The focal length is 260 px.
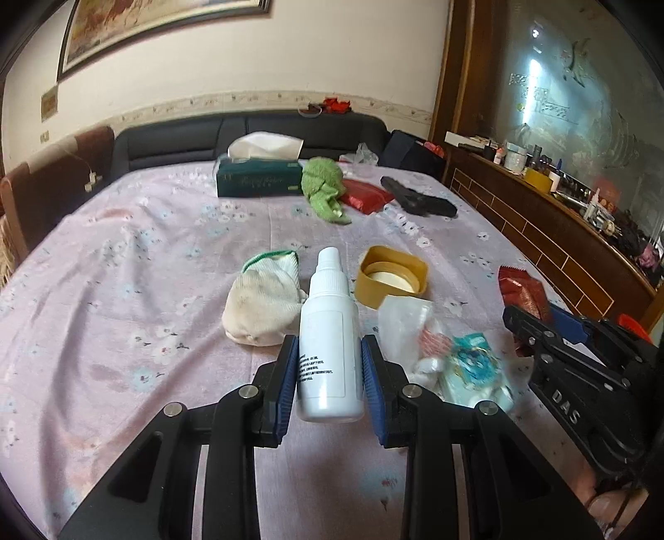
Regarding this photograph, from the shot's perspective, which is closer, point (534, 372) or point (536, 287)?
point (534, 372)

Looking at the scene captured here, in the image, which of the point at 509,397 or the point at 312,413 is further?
the point at 509,397

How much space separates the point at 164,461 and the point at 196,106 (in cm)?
181.6

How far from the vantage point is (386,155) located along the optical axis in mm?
1219

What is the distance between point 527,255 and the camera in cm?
65.0

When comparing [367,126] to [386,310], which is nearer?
[386,310]

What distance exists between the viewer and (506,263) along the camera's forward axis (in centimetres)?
32.5

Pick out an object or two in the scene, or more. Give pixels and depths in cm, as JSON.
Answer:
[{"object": "wrapper", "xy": [523, 290], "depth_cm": 13.8}, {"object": "white spray bottle", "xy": [329, 332], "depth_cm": 10.5}, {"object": "pink floral bed sheet", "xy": [145, 249], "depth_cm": 25.2}, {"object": "white sock", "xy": [265, 299], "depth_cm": 15.5}]

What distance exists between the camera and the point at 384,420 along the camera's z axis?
6.7 cm

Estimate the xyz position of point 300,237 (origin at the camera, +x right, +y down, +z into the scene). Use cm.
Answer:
(-3.7, -4.8, 30.8)

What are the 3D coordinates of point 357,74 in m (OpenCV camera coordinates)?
(0.167, -1.265, 1.227)

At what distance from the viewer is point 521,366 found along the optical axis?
18.1 cm

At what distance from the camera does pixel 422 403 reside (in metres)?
0.069

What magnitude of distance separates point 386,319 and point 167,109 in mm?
1872

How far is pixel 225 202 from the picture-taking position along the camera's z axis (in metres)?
0.354

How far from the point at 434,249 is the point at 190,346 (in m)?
0.290

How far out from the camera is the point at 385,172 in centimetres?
59.5

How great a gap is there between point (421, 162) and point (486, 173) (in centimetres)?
39.2
